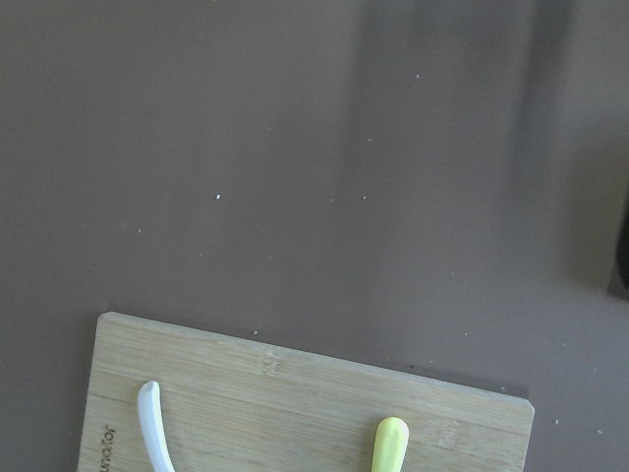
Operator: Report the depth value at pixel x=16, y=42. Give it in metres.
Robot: 0.381 m
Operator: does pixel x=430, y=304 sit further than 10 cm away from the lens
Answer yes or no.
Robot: Yes
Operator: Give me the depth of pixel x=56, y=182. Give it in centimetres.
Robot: 37.8 cm
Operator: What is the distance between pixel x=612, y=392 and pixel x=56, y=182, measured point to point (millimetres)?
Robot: 455 mm
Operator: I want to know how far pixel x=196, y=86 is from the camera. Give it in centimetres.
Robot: 35.7 cm
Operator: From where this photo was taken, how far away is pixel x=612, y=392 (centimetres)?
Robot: 31.6 cm
